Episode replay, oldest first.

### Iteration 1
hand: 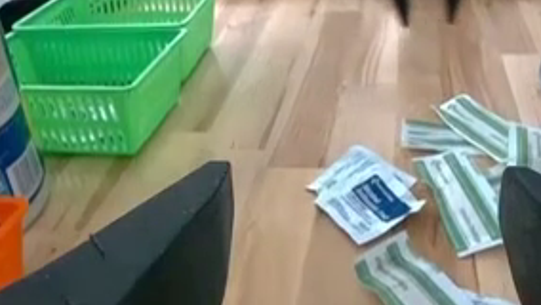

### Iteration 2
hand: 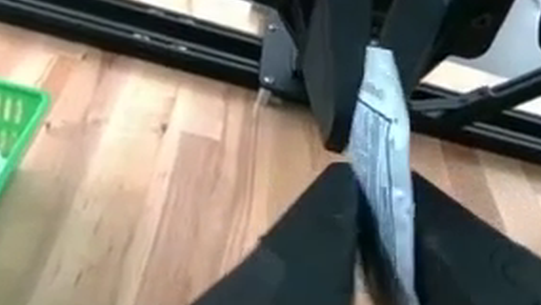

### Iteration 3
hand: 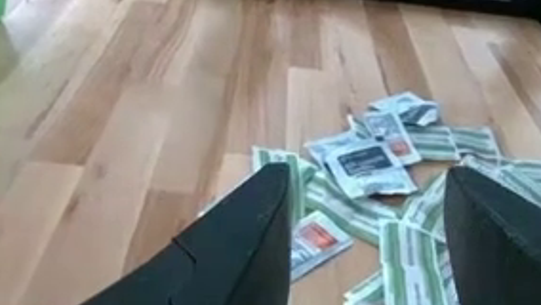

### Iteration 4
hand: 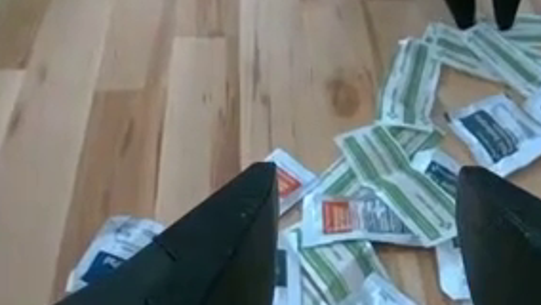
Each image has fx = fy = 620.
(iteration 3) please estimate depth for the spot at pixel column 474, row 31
69.9 centimeters
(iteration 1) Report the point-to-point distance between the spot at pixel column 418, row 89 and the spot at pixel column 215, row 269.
41.9 centimeters
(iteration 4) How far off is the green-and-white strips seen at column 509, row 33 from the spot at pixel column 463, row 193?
36.3 centimeters
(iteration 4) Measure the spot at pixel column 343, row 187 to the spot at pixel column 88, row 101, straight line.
16.1 centimeters
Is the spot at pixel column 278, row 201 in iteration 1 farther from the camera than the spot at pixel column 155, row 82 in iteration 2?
no
